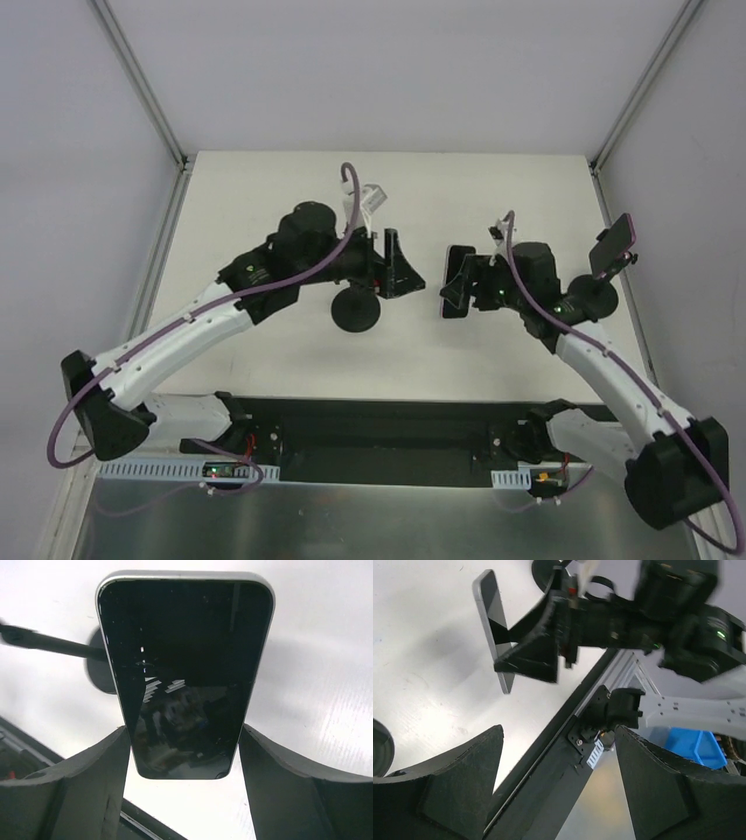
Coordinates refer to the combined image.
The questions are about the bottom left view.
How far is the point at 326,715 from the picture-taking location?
0.231 m

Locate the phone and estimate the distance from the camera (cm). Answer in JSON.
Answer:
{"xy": [185, 670], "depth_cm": 11.1}

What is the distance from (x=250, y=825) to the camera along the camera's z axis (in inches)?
10.39

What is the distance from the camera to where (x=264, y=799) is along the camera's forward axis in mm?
101

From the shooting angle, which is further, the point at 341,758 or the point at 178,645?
the point at 341,758

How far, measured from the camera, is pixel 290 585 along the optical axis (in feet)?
0.814

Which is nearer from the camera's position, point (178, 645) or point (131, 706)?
point (178, 645)

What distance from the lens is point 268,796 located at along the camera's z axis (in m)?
0.097

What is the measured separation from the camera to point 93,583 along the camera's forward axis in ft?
1.264

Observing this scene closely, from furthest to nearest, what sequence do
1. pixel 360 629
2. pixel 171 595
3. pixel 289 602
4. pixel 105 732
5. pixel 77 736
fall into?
pixel 77 736 > pixel 105 732 > pixel 289 602 > pixel 360 629 > pixel 171 595

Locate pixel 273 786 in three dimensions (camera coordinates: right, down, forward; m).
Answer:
(0.034, 0.033, 0.090)

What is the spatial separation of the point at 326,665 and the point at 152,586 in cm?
21.5

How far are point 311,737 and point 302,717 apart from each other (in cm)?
2.2

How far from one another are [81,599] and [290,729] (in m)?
0.396

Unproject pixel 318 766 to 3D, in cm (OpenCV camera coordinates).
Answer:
(4.7, 2.3, 8.0)

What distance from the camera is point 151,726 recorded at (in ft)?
0.450

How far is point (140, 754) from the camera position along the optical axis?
6.12 inches

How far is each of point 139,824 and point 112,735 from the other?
271 millimetres
